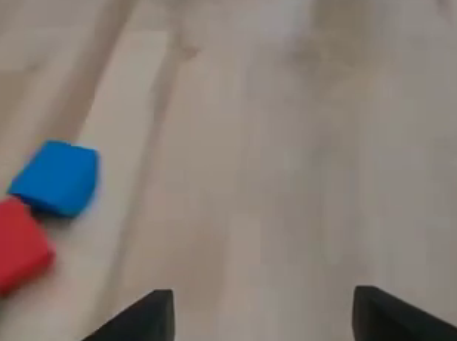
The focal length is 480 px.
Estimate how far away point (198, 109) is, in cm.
29.4
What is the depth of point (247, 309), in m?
0.21
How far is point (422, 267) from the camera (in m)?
0.22
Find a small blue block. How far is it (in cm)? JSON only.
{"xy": [56, 176], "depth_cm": 23.2}
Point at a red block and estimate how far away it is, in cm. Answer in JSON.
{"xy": [6, 245], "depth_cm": 20.9}
